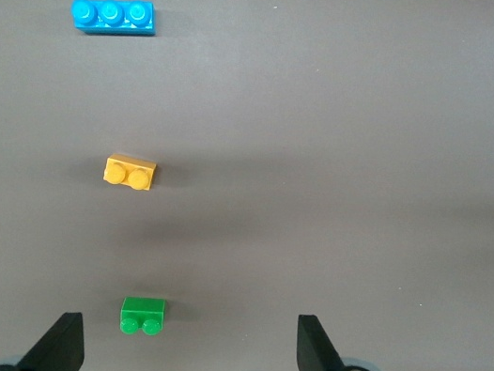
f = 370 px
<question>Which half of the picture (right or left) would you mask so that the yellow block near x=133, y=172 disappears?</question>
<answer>Left.</answer>
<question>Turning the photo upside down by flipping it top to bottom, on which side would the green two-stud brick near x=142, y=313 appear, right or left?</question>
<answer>Left.</answer>
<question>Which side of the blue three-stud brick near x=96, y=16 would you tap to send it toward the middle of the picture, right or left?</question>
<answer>Left.</answer>
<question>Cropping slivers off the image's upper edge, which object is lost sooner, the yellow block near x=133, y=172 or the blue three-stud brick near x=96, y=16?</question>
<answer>The blue three-stud brick.</answer>
